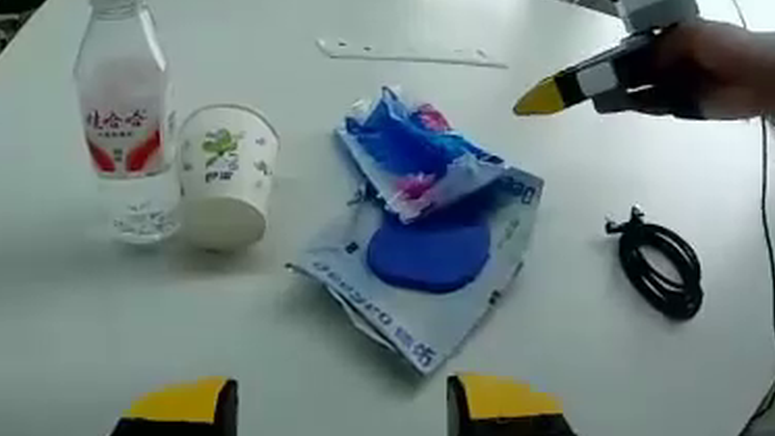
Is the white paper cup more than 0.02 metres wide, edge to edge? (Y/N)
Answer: Y
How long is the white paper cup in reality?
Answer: Roughly 0.098 metres
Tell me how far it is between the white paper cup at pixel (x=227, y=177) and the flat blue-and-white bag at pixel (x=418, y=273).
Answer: Roughly 0.133 metres
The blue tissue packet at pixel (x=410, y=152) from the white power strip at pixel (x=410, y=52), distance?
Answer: Roughly 0.291 metres
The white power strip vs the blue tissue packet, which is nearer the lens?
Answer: The blue tissue packet
